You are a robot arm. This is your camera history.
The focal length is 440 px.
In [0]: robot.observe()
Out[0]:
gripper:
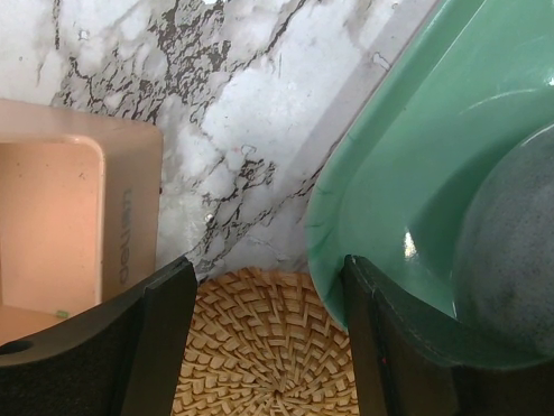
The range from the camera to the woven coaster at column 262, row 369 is 169 millimeters.
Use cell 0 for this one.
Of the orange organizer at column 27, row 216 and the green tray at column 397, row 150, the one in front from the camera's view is the green tray.
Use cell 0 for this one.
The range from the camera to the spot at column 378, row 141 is 144 millimeters.
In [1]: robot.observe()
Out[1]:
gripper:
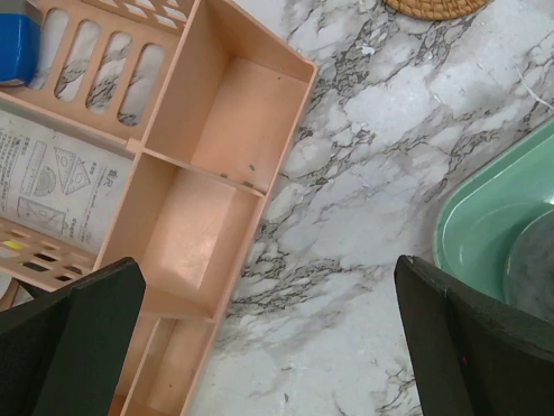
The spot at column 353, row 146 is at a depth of 295 millimeters.
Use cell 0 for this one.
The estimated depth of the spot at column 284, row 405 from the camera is 172 millimeters.
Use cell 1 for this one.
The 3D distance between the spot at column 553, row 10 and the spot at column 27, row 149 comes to 360 millimeters.
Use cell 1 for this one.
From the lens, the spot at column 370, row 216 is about 294 millimeters away.
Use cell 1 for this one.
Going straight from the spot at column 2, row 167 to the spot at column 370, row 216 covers 245 millimeters.
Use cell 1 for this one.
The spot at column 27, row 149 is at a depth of 289 millimeters.
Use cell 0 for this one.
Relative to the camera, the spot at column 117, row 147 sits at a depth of 122 millimeters.
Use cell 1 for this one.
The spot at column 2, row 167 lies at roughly 291 millimeters from the camera.
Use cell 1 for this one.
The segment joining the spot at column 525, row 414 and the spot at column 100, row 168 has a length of 273 millimeters.
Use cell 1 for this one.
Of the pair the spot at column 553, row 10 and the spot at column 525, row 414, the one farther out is the spot at column 553, row 10.
